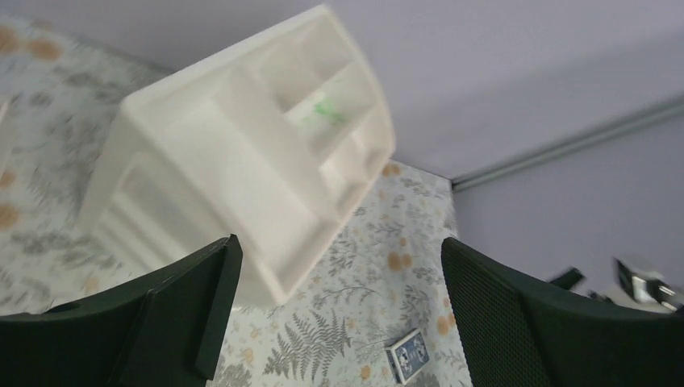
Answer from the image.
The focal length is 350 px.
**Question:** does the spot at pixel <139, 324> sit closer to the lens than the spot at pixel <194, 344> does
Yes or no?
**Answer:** yes

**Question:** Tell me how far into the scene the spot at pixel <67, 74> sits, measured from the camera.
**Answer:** 41.2 centimetres

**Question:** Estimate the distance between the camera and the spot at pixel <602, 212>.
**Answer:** 69.7 centimetres

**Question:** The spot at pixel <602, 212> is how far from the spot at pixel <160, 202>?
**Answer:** 79.5 centimetres

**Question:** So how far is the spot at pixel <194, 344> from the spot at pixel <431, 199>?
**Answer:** 78.1 centimetres

